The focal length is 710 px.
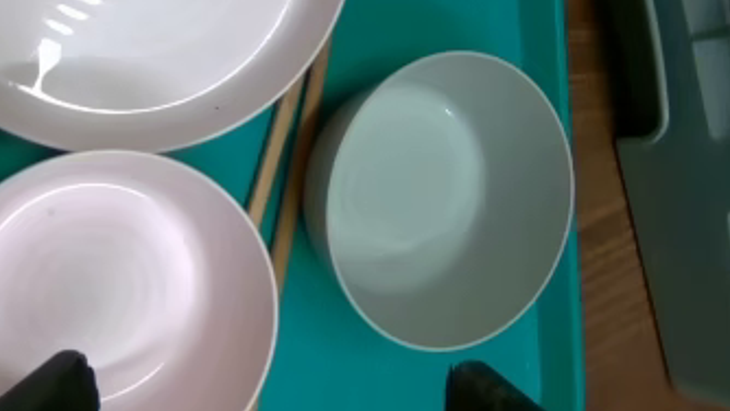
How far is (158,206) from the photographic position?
261 mm

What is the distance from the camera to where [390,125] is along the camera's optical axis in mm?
320

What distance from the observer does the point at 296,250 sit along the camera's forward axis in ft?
1.01

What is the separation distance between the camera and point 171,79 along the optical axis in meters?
0.27

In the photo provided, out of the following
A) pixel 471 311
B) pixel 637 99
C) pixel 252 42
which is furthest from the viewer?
pixel 637 99

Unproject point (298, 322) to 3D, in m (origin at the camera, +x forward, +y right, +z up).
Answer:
(0.316, -0.030, -0.051)

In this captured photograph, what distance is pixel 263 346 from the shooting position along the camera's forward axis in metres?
0.26

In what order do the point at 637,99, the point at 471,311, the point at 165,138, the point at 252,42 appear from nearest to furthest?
the point at 165,138
the point at 252,42
the point at 471,311
the point at 637,99

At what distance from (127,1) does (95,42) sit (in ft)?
0.07

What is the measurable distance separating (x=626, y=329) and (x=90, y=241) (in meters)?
0.30

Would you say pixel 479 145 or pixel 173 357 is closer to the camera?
pixel 173 357

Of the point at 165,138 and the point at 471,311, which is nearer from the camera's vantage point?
the point at 165,138

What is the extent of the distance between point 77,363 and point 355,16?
245 mm

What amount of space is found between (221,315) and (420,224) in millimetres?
108

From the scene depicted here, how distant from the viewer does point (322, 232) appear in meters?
0.27

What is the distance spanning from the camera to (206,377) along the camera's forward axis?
0.890ft

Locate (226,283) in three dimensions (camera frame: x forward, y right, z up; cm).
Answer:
(27.0, -5.3, -2.9)

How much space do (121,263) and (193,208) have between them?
3.8 cm

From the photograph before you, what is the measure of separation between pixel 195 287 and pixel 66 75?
0.316 ft

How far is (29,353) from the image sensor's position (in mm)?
254

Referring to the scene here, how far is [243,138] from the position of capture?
28.9 cm

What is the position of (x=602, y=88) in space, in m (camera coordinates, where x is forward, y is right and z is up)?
(0.388, 0.123, 0.062)

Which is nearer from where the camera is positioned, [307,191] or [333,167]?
[333,167]
